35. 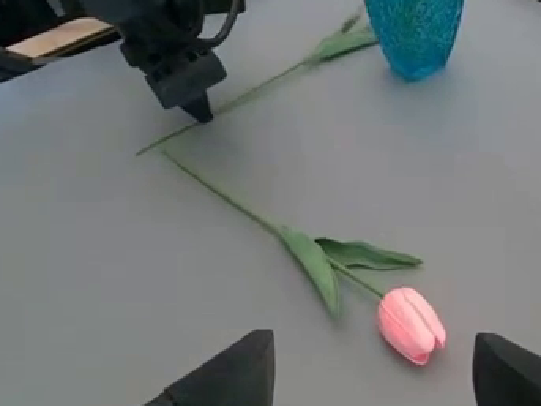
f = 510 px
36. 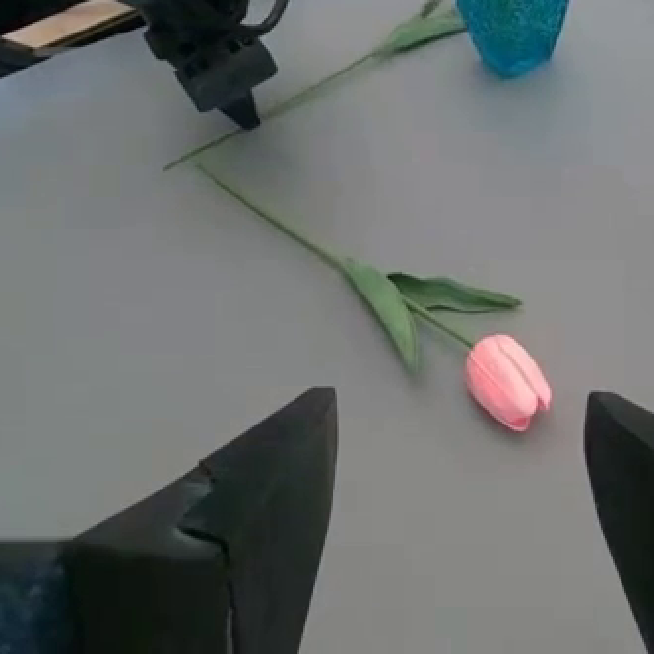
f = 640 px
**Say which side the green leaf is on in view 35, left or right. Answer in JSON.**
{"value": "right"}

